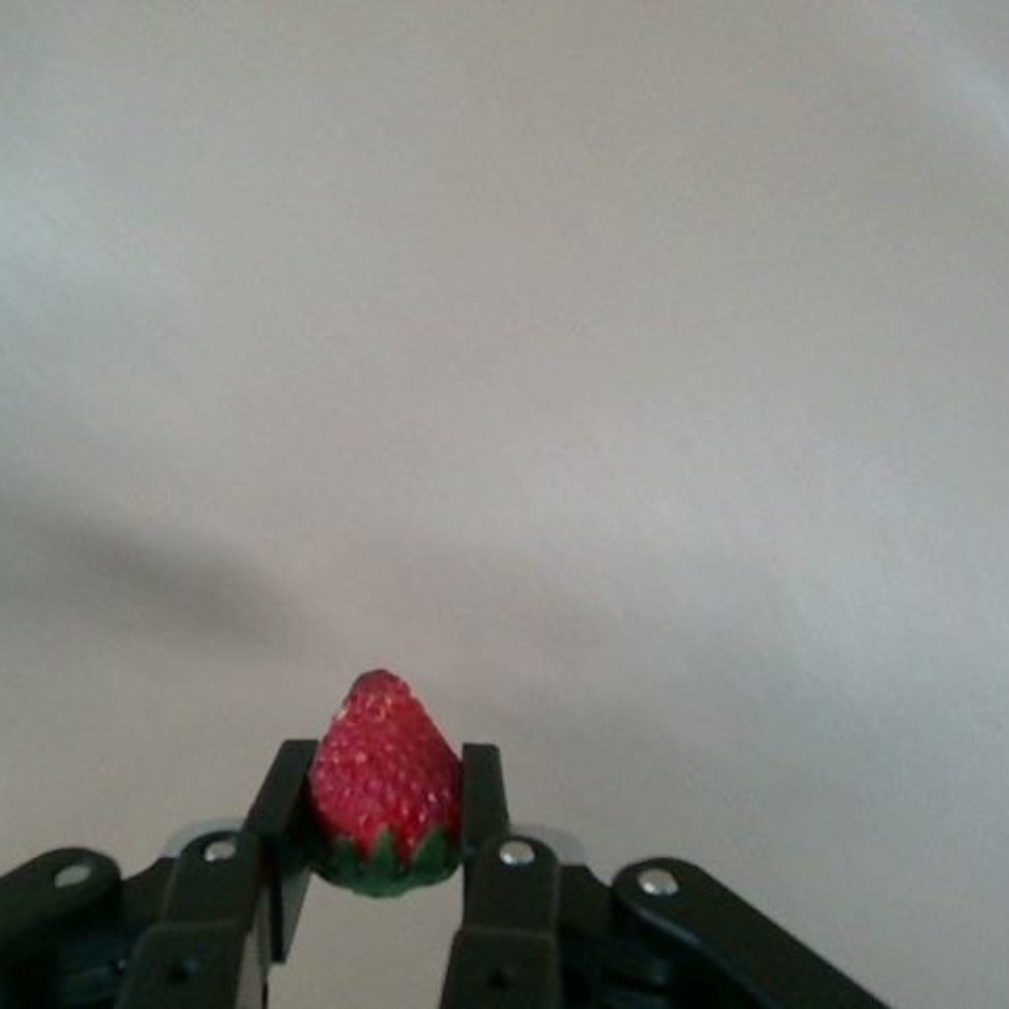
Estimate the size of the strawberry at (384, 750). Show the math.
Actual size ≈ 3.9 cm
Edge pixels: (384, 669), (384, 894)
Size in the image = 894 - 669 = 225 px
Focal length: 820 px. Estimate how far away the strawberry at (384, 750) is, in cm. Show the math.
Depth = focal length * actual size / size in the image = 820 * 3.9 / 225 = 14.2 cm
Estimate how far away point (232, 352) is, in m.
0.249
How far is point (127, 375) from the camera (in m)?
0.247
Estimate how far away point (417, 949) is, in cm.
27.2
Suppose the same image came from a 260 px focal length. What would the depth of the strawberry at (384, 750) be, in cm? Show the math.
Depth = focal length * actual size / size in the image = 260 * 3.9 / 225 = 4.5 cm
